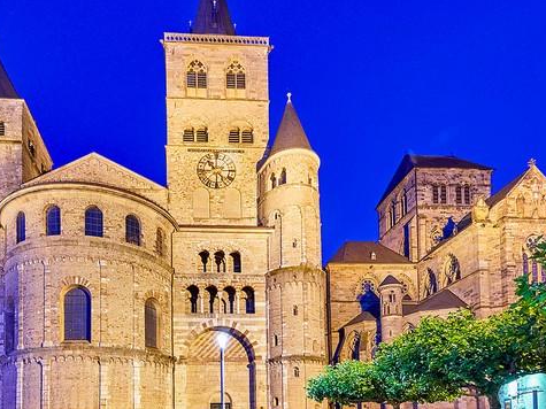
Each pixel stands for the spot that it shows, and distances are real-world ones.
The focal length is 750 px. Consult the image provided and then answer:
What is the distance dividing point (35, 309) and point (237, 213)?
2050 centimetres

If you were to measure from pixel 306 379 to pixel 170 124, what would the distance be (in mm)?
23797

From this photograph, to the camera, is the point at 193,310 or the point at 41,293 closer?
the point at 41,293

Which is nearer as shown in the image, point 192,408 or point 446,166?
point 192,408

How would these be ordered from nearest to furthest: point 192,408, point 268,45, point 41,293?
point 41,293 < point 192,408 < point 268,45

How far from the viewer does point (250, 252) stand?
5491 cm

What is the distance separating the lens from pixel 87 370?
142ft

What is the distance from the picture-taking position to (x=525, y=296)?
10.9 m

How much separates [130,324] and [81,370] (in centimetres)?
444

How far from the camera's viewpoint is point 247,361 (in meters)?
54.1

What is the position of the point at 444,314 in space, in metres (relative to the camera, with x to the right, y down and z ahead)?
(12.46, 8.02, 55.74)

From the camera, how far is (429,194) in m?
74.6

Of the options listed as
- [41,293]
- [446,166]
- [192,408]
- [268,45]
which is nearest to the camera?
[41,293]

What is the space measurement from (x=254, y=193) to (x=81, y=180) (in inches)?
705

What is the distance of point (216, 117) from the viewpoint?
62.1m

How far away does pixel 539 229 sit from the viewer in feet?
185

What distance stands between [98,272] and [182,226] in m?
10.3

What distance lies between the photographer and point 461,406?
54.1 m

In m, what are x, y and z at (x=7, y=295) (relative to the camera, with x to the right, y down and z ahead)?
(-16.86, 5.82, 46.40)

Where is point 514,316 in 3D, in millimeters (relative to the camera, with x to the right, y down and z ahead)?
(6996, 3257, 22342)

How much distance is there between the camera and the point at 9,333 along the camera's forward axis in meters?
45.9

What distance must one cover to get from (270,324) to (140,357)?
11078 mm

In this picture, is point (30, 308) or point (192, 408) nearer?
point (30, 308)
